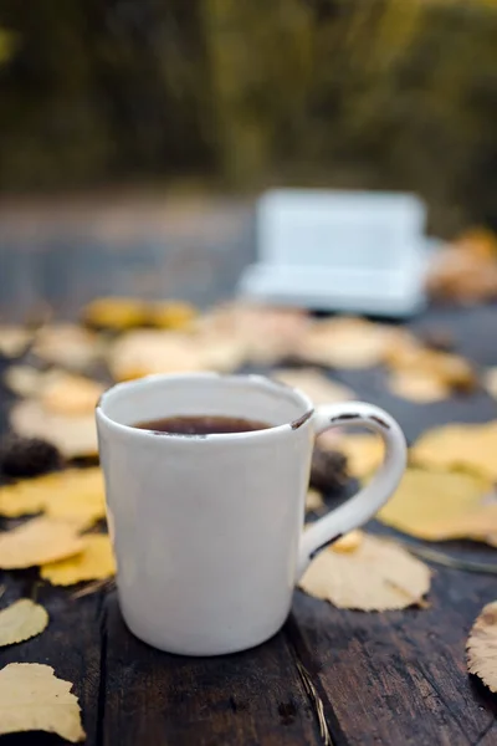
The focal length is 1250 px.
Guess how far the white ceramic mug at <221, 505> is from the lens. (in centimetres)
45.4

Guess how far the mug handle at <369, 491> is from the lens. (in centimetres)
50.2

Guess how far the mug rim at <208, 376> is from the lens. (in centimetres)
52.0

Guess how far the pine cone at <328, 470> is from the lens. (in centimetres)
60.0

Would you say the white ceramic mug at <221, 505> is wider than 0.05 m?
Yep.

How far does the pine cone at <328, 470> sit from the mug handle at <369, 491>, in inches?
3.9

